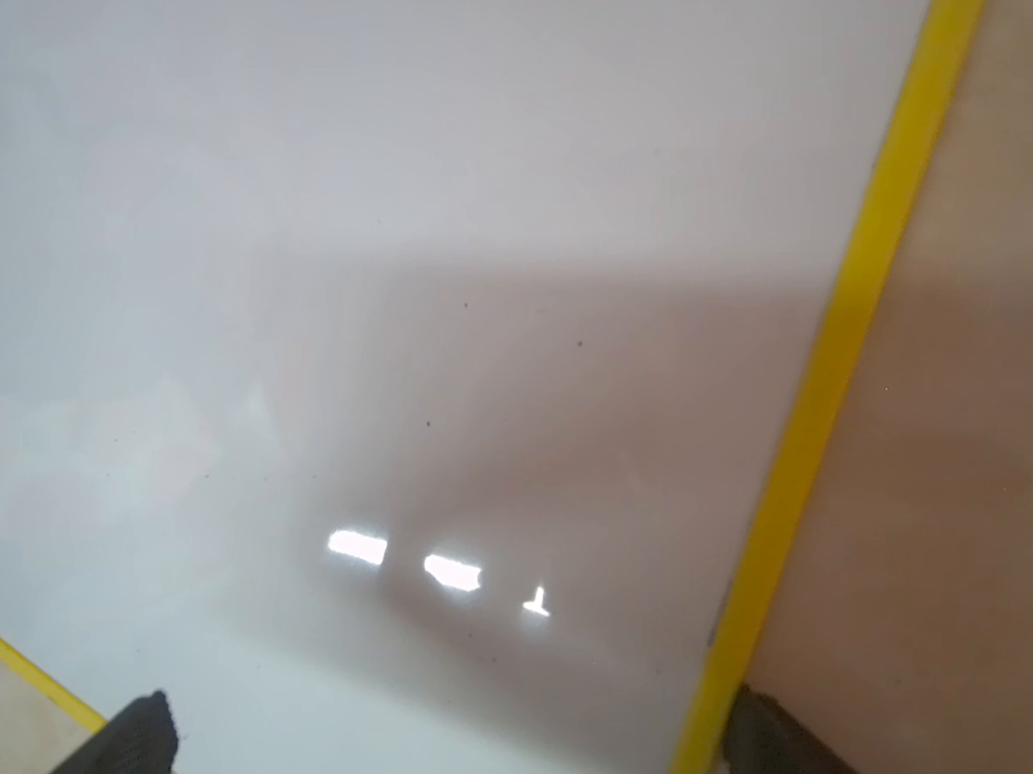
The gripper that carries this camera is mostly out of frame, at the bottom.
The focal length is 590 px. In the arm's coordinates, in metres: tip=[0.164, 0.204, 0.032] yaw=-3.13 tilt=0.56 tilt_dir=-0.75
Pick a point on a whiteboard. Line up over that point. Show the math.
Whiteboard: at (362, 210)
Where the gripper would land: (497, 661)
Gap right in the image ≈ -0.028 m
Gap up in the image ≈ 0.085 m
Image right, in the arm's axes = (cos(yaw), sin(yaw)) = (cos(-3.13), sin(-3.13)) = (-1.000, -0.012)
Image up, in the arm's axes = (-sin(yaw), cos(yaw)) = (0.012, -1.000)
Move = gap right × image right + gap up × image up = -0.028 × (-1.000, -0.012) + 0.085 × (0.012, -1.000) = (0.029, -0.085) m
New position = tip + move = (0.164, 0.204) + (0.029, -0.085) = (0.193, 0.119) m
Distance to move = √(0.029² + (-0.085)²) = 0.090 m
Lined up already (within 0.02 m)? 0.090 ≥ 0.02, so no
